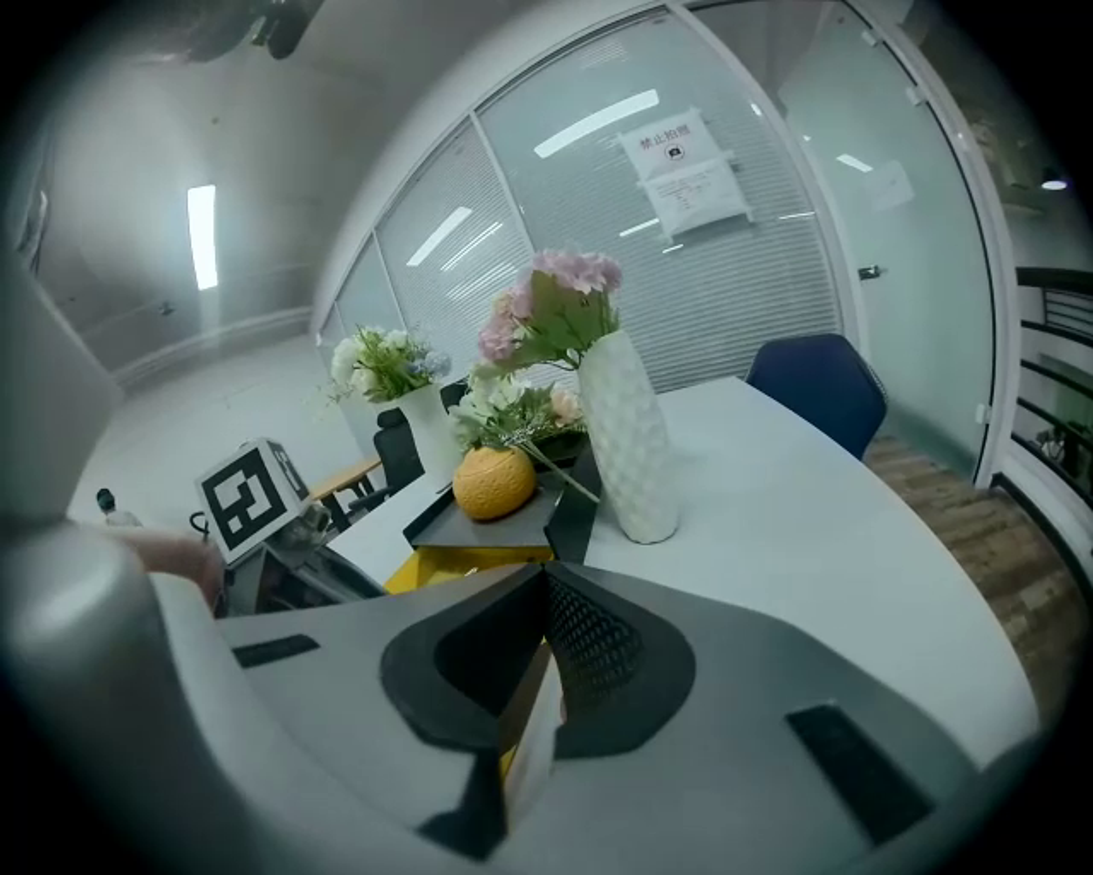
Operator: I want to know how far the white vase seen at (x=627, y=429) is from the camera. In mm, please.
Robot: 206 millimetres
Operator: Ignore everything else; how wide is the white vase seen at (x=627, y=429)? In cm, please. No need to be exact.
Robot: 7 centimetres
